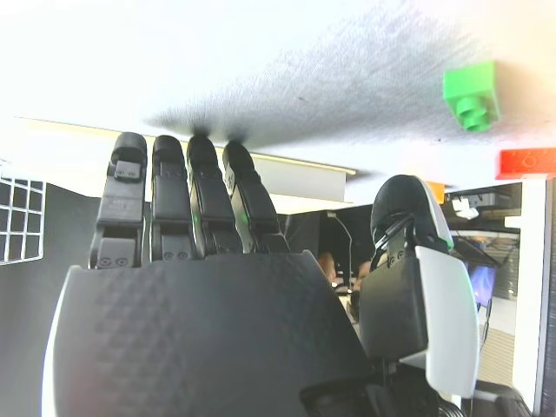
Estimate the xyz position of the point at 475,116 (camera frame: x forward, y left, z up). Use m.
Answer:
(0.096, -0.071, 0.039)

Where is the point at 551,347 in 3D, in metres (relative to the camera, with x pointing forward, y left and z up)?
(0.372, -0.394, -0.178)

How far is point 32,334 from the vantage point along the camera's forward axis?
19.62 inches

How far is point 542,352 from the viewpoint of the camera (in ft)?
1.242

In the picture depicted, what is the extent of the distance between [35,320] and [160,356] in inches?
25.43

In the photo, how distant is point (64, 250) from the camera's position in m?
0.547

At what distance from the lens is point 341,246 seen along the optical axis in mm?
1282

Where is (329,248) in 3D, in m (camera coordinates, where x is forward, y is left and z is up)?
(1.290, -0.236, -0.111)

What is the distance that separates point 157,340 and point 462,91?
0.116 metres

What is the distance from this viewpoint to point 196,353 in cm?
6.2

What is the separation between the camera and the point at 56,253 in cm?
53.7

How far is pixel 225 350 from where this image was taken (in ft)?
0.210

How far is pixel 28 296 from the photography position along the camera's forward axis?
498 millimetres

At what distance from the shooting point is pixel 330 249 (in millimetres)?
1291
